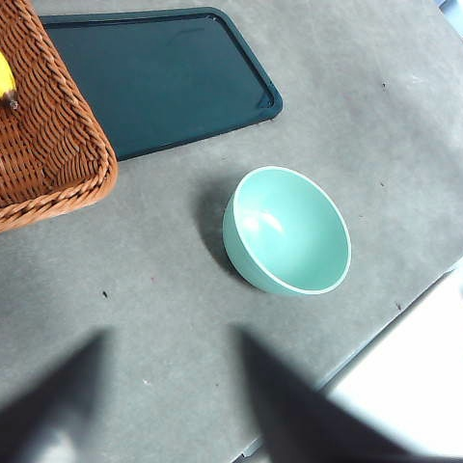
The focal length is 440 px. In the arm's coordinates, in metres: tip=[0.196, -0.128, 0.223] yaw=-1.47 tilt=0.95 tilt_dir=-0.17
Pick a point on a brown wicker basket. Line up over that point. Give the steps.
Brown wicker basket: pixel (44, 161)
Going straight down, the gripper lands at: (63, 430)
Gap right in the image ≈ -0.044 m
Gap up in the image ≈ 0.191 m
Image right, in the arm's axes = (cos(yaw), sin(yaw)) = (cos(-1.47), sin(-1.47)) = (0.101, -0.995)
Image up, in the arm's axes = (-sin(yaw), cos(yaw)) = (0.995, 0.101)
Move = gap right × image right + gap up × image up = -0.044 × (0.101, -0.995) + 0.191 × (0.995, 0.101) = (0.186, 0.063) m
Goal = tip + move = (0.196, -0.128) + (0.186, 0.063) = (0.382, -0.065) m
Distance to move = √(0.186² + 0.063²) = 0.196 m
Lined up already (within 0.02 m)? 0.196 ≥ 0.02, so no
